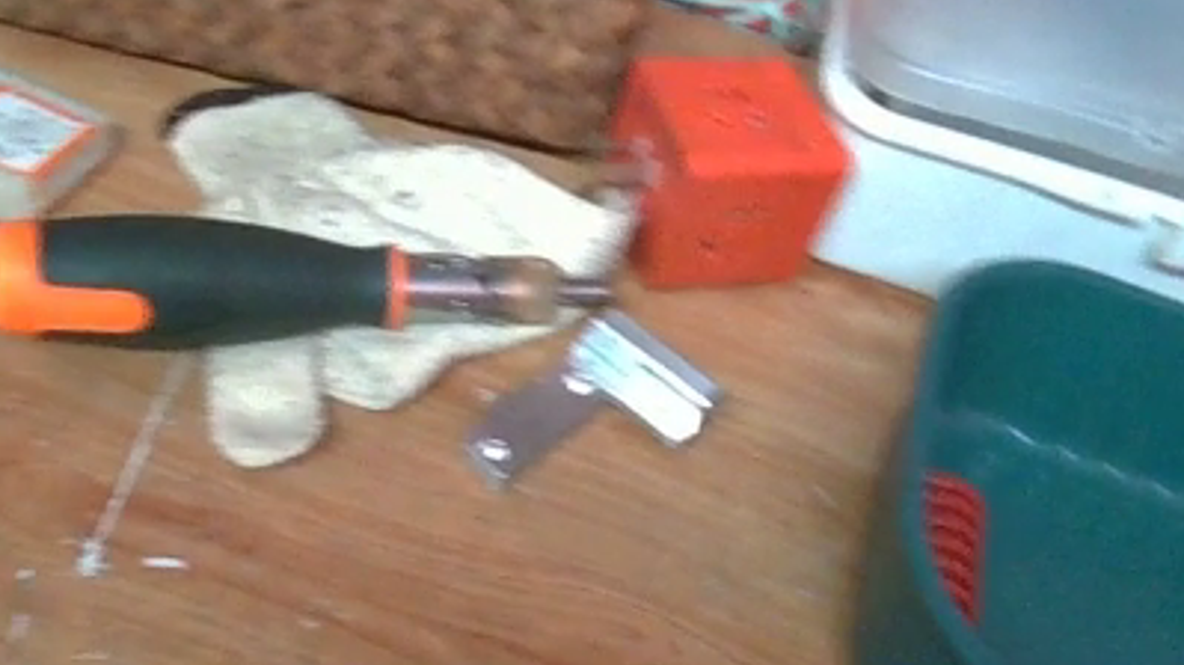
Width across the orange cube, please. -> about 6.6 cm
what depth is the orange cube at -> about 36.8 cm
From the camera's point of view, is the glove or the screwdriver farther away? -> the glove
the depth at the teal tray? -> about 37.0 cm
